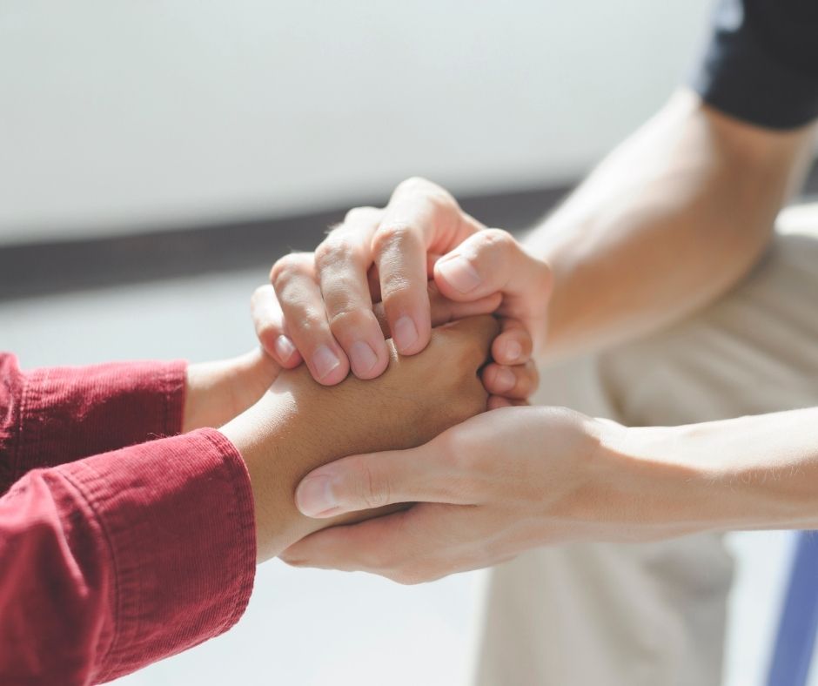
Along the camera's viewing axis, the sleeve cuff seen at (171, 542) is 0.613 meters out.
